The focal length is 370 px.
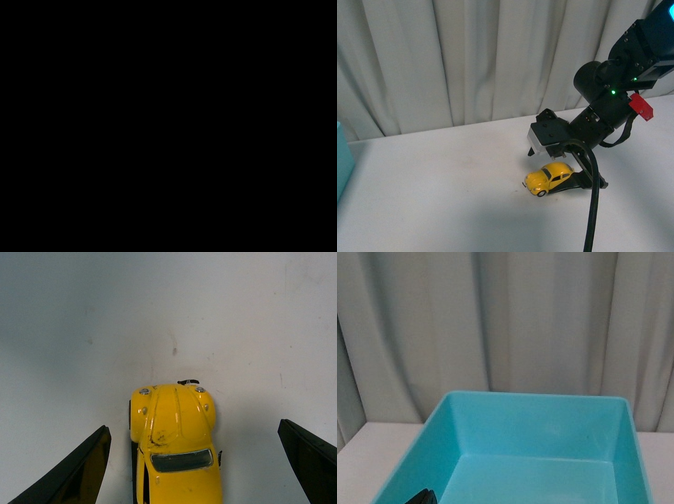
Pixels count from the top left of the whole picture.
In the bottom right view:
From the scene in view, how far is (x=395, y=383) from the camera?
571 millimetres

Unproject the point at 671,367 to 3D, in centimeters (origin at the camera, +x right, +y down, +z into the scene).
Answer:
(23.7, -1.6, 50.6)

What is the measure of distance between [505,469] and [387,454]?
0.589ft

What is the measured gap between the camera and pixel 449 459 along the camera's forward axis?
48.9cm

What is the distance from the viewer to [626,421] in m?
0.432

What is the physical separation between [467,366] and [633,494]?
11.41 inches

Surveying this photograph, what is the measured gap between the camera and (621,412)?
459 millimetres

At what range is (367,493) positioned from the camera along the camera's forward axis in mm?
474

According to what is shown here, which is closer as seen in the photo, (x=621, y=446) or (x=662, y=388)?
(x=621, y=446)

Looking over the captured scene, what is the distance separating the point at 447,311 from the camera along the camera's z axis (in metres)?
0.495

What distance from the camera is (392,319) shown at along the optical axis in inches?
20.89

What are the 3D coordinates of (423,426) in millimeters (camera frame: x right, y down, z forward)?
(-92, 56, 425)

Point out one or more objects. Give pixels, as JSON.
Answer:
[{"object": "teal bin", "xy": [526, 402]}]

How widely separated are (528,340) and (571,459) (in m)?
0.176

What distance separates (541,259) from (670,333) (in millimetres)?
199

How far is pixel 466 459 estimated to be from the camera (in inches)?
20.46

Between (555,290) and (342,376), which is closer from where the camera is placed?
(555,290)

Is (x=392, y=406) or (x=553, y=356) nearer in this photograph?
(x=553, y=356)
